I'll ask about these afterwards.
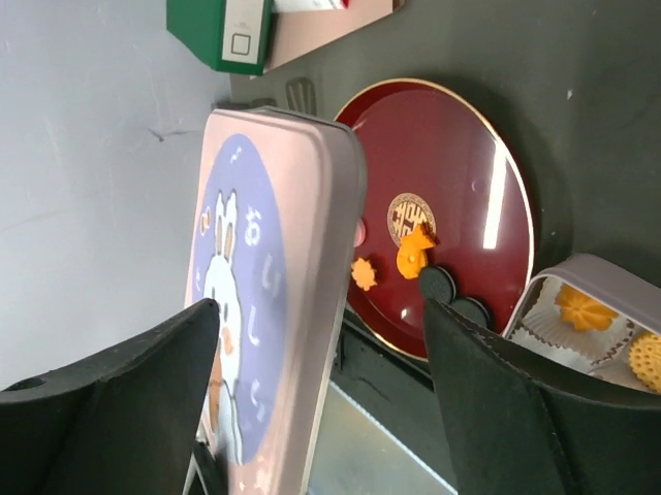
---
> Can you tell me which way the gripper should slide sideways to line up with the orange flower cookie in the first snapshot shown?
right
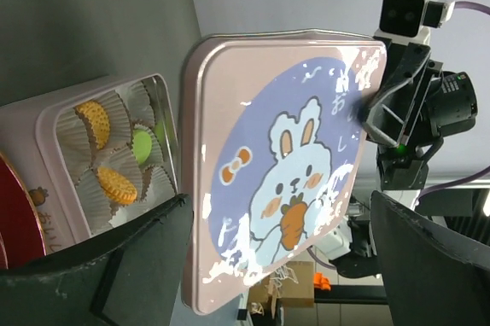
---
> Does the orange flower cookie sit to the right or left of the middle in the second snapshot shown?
left
